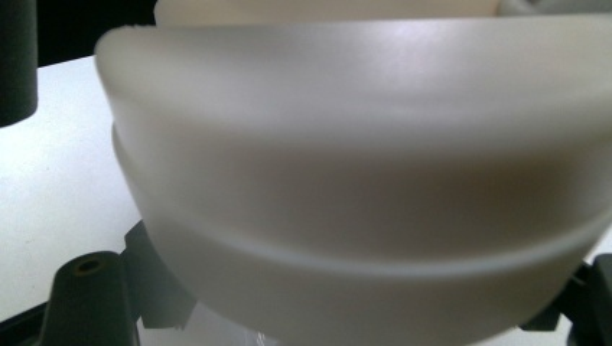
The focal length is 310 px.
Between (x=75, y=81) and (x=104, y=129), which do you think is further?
(x=75, y=81)

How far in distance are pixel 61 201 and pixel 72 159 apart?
0.143 ft

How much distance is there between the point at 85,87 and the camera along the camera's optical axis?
298 mm

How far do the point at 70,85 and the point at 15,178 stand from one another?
0.146m

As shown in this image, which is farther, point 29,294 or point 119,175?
point 119,175

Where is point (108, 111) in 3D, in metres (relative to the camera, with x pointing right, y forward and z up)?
(-0.163, 0.259, 0.051)

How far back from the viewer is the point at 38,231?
16.0 centimetres

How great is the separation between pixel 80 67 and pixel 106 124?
0.154 meters

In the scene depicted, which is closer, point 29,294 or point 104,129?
point 29,294

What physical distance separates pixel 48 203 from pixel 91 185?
23 millimetres

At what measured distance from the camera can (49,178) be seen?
0.193 metres

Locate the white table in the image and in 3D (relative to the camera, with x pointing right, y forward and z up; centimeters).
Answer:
(57, 179), at (-15.4, 19.2, -0.4)

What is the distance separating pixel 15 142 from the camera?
22.5 cm

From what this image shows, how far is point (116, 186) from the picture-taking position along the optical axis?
18.8 cm

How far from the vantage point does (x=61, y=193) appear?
0.183 m

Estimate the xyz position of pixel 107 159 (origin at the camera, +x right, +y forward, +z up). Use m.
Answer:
(-0.133, 0.209, 0.009)

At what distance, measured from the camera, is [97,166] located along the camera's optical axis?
7.98 inches

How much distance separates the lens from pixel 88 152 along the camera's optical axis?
0.705 feet
